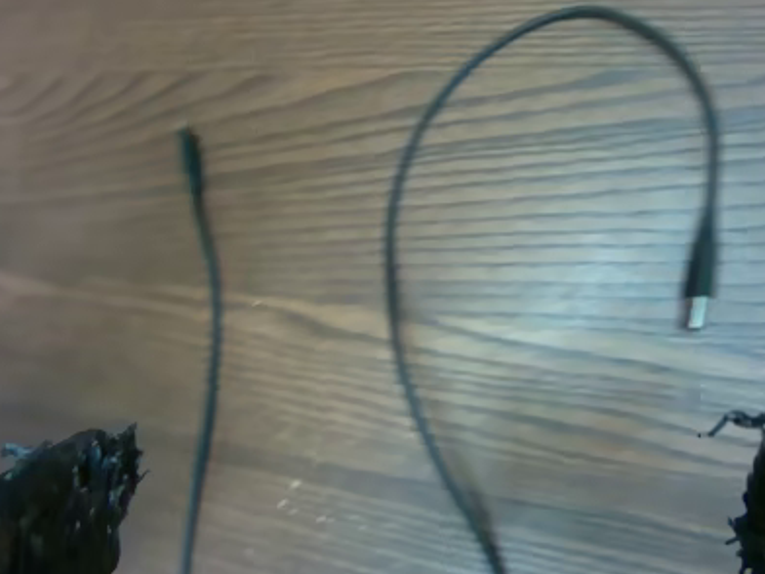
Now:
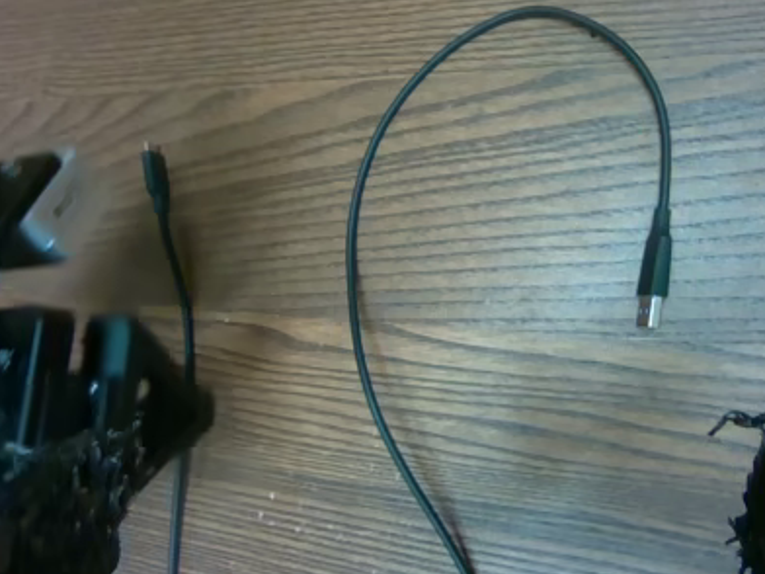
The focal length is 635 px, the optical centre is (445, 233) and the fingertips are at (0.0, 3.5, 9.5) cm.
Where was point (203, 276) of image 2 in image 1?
[234, 258]
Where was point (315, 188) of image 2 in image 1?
[352, 175]
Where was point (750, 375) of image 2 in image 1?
out of view
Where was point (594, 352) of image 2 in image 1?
[634, 351]
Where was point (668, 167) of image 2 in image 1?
[716, 171]
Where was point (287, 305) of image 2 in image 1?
[320, 291]
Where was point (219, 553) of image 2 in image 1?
[237, 541]
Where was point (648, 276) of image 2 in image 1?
[693, 278]
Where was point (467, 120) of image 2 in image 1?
[513, 114]
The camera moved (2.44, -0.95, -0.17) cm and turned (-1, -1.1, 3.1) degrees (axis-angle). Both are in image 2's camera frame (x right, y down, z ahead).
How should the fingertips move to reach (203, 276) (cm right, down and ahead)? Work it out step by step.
Same point in image 1: (234, 258)
Lens distortion: small
Without the rotation = (234, 258) rotated by (1, 1.1, -3.1) degrees = (249, 258)
Disparity in x = 249 − 203 = 46 px
Pixels from centre = 249 − 445 = -196 px
Depth = (focal length × move right − pixels from centre × move ahead) ÷ disparity = (635 × 2.44 − (-196) × (-0.17)) ÷ 46 = (1549.4 − 33.32) ÷ 46 = 1516.08 ÷ 46 = 33.0 cm
Right of the camera = (x − centre x) × depth ÷ focal length = (203 − 445) × 33.0 ÷ 635 = -12.6 cm
Down from the camera = (y − centre y) × depth ÷ focal length = (276 − 233) × 33.0 ÷ 635 = 2.2 cm
From the fingertips = (right, down, depth) − fingertips = (-12.6, 2.2, 33.0) − (0.0, 3.5, 9.5) = (-12.6, -1.3, 23.5) cm
Is that point where the fingertips would close? no
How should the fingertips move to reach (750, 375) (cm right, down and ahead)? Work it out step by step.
Same point in image 1: out of view, so can't triangulate
Depth ≈ 24.6 cm
Right of the camera = (x − centre x) × depth ÷ focal length = (750 − 445) × 24.6 ÷ 635 = 11.8 cm
Down from the camera = (y − centre y) × depth ÷ focal length = (375 − 233) × 24.6 ÷ 635 = 5.5 cm
From the fingertips = (right, down, depth) − fingertips = (11.8, 5.5, 24.6) − (0.0, 3.5, 9.5) = (11.8, 2.0, 15.1) cm
Is that point where the fingertips would close? no
